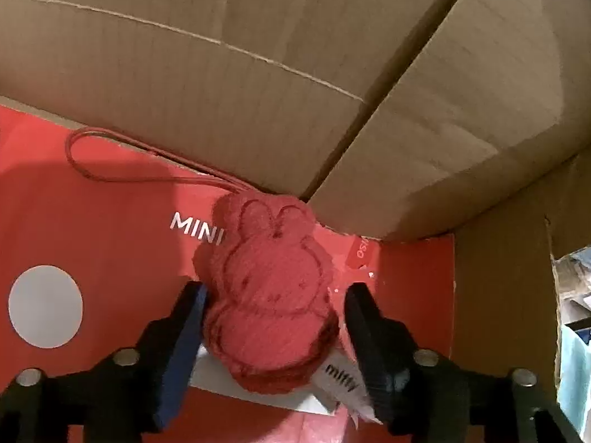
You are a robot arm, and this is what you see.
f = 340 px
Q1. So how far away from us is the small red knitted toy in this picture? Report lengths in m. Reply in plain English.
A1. The depth is 0.090m.

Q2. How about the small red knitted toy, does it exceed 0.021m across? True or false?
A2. true

